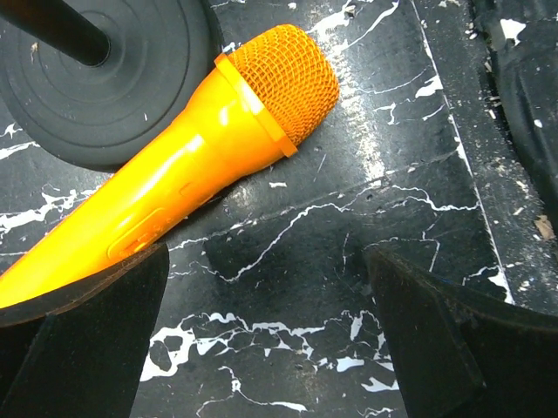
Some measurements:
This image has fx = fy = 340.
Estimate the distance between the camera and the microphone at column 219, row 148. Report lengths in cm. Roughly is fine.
roughly 13 cm
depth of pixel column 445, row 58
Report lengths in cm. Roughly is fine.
roughly 17 cm
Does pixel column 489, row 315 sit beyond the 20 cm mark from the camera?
no
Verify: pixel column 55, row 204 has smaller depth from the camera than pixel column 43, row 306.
no
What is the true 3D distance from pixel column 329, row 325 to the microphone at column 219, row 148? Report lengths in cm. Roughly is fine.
roughly 11 cm
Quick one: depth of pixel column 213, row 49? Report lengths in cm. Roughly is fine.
roughly 16 cm
